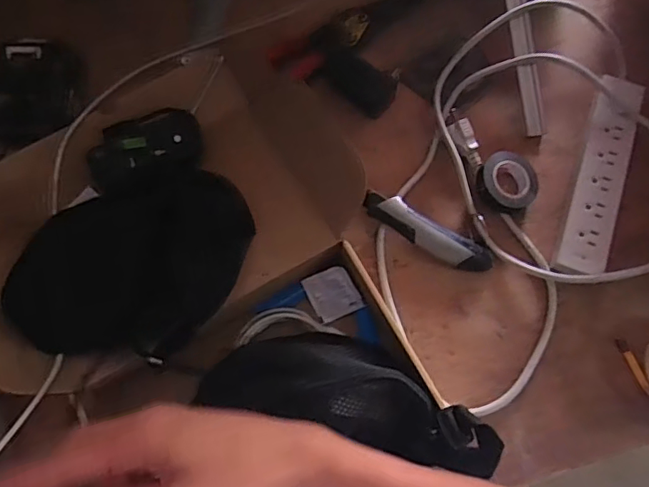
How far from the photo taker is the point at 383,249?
58.5cm

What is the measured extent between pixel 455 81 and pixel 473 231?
0.574 ft

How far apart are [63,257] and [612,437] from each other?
52.9cm

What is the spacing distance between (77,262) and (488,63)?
48.0 cm

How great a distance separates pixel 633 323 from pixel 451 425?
25.1 centimetres

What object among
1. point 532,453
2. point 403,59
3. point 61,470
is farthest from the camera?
point 403,59

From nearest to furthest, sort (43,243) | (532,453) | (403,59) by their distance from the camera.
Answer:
1. (43,243)
2. (532,453)
3. (403,59)

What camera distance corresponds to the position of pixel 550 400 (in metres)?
0.550

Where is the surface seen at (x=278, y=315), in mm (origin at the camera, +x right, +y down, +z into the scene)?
(-44, 70, 559)

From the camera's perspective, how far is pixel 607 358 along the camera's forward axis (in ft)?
1.832

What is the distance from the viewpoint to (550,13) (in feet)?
2.092

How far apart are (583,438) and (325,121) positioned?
0.402m

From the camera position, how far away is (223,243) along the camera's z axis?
1.586ft

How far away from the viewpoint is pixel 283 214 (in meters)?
0.544

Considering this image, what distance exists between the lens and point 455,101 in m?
0.618

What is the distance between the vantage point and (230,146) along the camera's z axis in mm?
573

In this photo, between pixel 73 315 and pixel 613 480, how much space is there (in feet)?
4.097

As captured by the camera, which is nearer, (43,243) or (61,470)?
(61,470)

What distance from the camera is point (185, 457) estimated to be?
31.2 cm

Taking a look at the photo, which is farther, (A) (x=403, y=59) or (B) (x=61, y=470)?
(A) (x=403, y=59)

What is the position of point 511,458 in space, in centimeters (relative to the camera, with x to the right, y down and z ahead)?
(17.9, 20.4, 53.6)

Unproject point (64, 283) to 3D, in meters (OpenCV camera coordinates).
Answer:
(-0.209, 0.031, 0.471)
